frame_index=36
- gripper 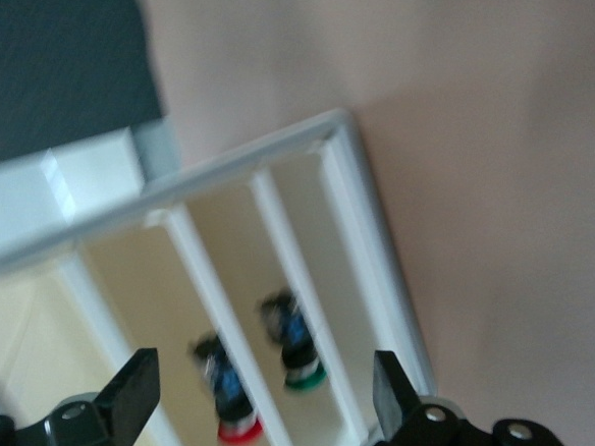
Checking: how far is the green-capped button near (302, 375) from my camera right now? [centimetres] 32.8 cm
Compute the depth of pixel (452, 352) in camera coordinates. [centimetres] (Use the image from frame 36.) 33.4 cm
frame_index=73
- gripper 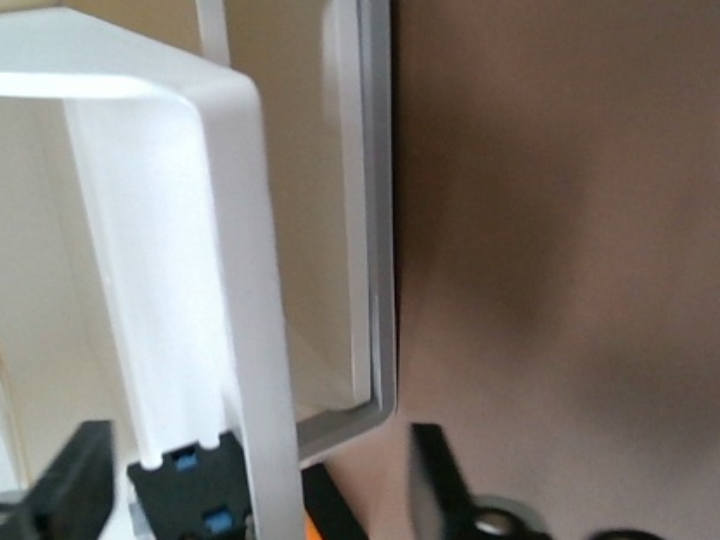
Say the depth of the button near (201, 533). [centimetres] 17.0 cm
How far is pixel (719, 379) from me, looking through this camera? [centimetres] 23.1 cm
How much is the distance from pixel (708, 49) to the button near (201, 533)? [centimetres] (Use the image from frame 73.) 19.7 cm
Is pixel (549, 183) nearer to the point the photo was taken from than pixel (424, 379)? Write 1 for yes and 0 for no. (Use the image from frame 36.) 1
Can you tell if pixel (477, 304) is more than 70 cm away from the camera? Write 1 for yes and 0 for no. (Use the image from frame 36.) 0
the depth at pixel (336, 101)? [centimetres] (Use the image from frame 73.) 33.5 cm
